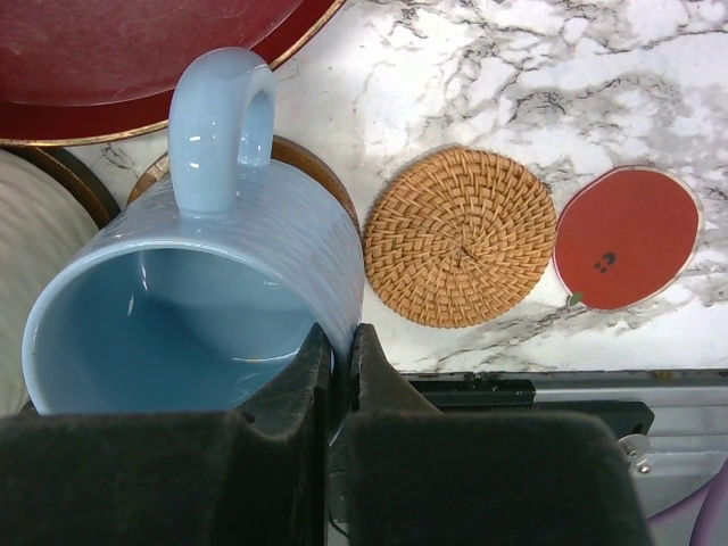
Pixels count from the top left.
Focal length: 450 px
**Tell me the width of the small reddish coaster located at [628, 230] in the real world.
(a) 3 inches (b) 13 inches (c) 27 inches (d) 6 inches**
(a) 3 inches

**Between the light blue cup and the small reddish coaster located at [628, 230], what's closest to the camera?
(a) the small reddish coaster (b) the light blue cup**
(b) the light blue cup

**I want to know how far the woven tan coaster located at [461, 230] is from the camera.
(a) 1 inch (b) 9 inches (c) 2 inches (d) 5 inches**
(b) 9 inches

